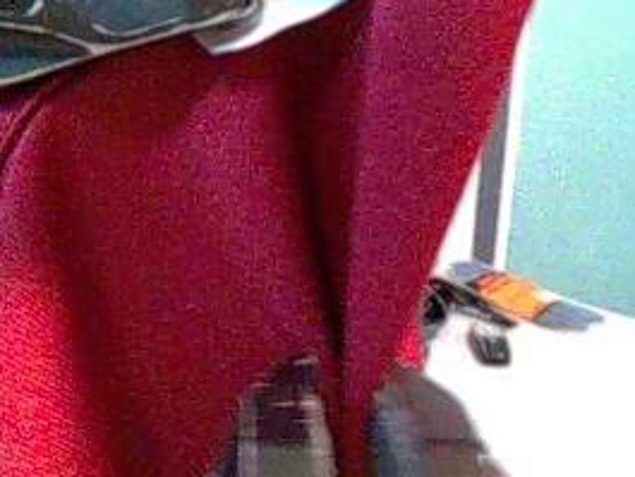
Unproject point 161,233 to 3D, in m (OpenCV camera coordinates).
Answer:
(-0.018, -0.001, 0.113)

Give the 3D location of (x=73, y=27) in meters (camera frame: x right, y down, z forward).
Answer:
(-0.027, -0.023, 0.104)

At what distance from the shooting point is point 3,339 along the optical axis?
0.106 metres

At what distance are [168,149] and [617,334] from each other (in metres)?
1.045

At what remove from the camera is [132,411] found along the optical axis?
0.114m

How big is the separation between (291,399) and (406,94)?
0.104 feet

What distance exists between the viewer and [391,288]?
102mm

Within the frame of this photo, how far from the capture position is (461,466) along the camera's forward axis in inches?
3.38

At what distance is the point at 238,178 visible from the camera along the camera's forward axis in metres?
0.111

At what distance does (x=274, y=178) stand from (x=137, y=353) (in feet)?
0.087

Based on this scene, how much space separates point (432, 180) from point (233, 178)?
25mm

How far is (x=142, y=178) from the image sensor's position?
11.2 cm

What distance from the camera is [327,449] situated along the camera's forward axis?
87 mm

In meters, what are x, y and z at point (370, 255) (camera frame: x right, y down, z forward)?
(0.005, 0.002, 0.102)

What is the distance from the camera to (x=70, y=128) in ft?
0.356

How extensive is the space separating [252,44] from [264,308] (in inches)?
1.19

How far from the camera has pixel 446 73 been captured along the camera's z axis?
0.306 feet
